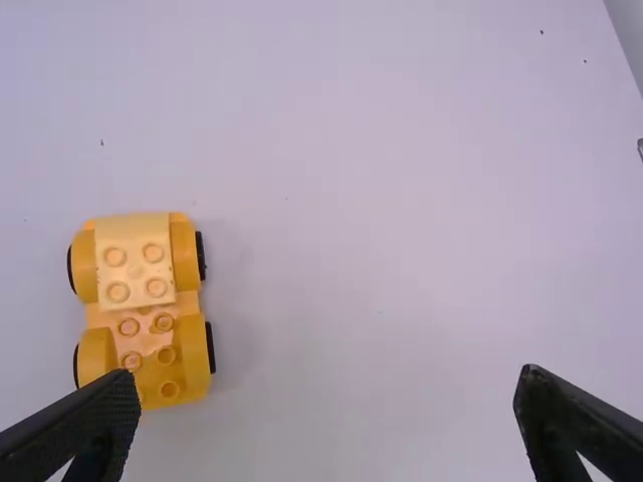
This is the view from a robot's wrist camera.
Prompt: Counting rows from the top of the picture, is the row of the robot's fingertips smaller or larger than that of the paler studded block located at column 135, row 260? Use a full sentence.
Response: The row number is larger for the robot's fingertips.

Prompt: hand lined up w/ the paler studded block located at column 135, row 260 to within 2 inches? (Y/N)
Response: N

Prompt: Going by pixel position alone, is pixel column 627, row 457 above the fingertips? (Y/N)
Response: N.

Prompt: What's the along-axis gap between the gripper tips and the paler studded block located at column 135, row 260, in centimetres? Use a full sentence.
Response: The remaining forward travel before the fingers are even with the paler studded block located at column 135, row 260 is 9 centimetres.

